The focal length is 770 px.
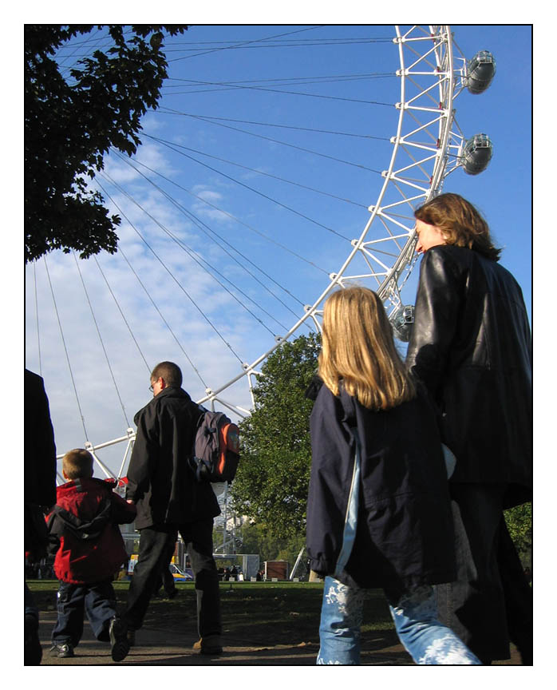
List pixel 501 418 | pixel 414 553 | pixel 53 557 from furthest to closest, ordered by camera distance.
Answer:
1. pixel 53 557
2. pixel 501 418
3. pixel 414 553

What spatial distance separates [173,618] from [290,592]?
16.7 ft

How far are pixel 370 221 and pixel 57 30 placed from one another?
1009 inches

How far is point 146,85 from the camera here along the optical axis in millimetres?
8883

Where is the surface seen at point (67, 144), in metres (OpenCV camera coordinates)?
(-2.28, -2.16, 8.30)

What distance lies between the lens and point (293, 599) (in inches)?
381

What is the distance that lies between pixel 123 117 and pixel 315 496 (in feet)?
23.5

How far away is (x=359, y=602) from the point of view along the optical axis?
9.03 feet

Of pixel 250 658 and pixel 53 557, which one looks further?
pixel 53 557

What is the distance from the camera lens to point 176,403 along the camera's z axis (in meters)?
5.32

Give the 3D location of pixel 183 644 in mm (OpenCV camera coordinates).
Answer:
(-653, 2052, 5254)

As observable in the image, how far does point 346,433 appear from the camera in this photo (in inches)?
107

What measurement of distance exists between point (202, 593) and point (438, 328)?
275 cm

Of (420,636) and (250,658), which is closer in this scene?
(420,636)

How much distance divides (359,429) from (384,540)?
39 centimetres

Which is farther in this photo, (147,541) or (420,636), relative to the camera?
(147,541)

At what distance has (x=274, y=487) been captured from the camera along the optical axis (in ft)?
105

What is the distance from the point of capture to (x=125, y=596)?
10.1m

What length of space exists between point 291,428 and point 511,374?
29.9 meters

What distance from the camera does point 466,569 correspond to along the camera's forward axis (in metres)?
2.98

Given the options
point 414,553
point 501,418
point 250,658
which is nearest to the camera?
point 414,553

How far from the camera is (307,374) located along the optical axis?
34156 mm

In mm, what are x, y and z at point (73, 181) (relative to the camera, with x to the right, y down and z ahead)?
(-2337, -1856, 8727)
